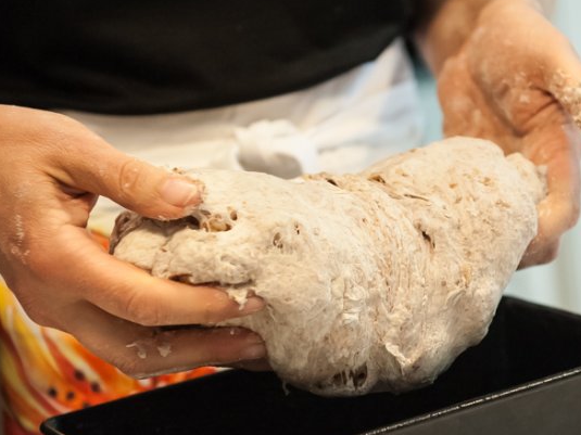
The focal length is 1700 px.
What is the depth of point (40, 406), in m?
0.910
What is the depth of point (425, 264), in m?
0.777
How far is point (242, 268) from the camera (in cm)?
69.8
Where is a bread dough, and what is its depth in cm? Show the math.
Pixel: (355, 260)
Edges: (114, 254), (525, 247)
Span in pixels = √((525 − 114)² + (254 − 247)²) = 411 px
Physical span ≈ 18.5 cm
Distance from the camera = focal length × physical span ÷ span in pixels = 1700 × 18.5 ÷ 411 = 76.5 cm
